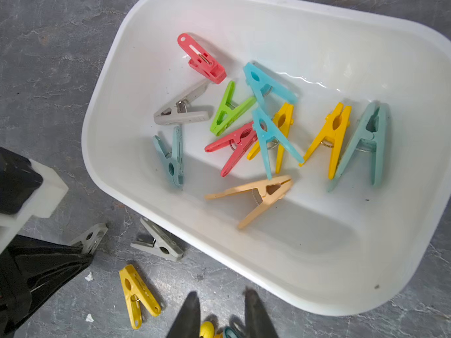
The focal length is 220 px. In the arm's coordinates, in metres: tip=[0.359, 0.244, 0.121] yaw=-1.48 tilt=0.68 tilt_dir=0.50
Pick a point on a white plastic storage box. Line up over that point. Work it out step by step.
White plastic storage box: pixel (324, 292)
Spot straight below the gripper: (240, 279)
Gap right in the image: about 0.049 m
Gap up in the image: about -0.006 m
Image right, in the arm's axes = (cos(yaw), sin(yaw)) = (cos(-1.48), sin(-1.48)) = (0.091, -0.996)
Image up, in the arm's axes = (-sin(yaw), cos(yaw)) = (0.996, 0.091)
Move = gap right * image right + gap up * image up = 0.049 * (0.091, -0.996) + (-0.006) * (0.996, 0.091) = (-0.002, -0.049) m
New position = tip + move = (0.359, 0.244) + (-0.002, -0.049) = (0.357, 0.195) m
Distance to move = sqrt((-0.002)^2 + (-0.049)^2) = 0.049 m
Lined up to begin with (within 0.02 m)? 0.049 >= 0.02, so no
